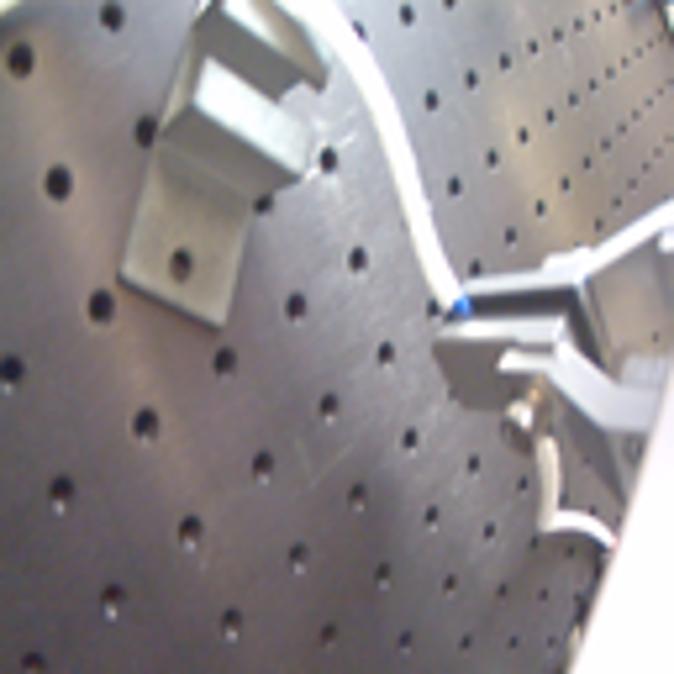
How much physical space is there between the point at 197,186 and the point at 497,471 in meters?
0.14

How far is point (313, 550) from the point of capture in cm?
15.9

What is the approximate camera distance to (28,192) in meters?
0.11

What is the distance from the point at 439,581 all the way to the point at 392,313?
3.03 inches

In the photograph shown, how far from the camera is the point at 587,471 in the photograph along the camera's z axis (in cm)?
25.6

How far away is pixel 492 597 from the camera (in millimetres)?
212

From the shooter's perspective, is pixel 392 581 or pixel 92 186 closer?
pixel 92 186

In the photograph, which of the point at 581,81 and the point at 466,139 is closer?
the point at 466,139

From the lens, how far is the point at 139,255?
0.407 ft

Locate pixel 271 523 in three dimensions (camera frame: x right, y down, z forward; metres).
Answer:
(-0.020, 0.038, 0.151)

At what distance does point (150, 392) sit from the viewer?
130 mm

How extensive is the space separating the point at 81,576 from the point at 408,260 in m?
0.12

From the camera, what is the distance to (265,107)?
0.382 ft

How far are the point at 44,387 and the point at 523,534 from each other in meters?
0.19

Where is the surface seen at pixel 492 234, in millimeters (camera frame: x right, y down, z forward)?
(57, -31, 206)

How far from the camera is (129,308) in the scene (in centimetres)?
12.6

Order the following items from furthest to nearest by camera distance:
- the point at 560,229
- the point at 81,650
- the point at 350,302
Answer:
the point at 560,229 > the point at 350,302 > the point at 81,650

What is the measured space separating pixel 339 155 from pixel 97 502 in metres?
0.10

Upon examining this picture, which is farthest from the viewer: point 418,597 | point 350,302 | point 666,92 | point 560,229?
point 666,92

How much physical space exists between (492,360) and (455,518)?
9.0 centimetres

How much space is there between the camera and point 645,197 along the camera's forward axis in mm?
298

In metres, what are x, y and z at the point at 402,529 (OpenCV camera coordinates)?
(0.020, 0.047, 0.181)

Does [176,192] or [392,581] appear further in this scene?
[392,581]
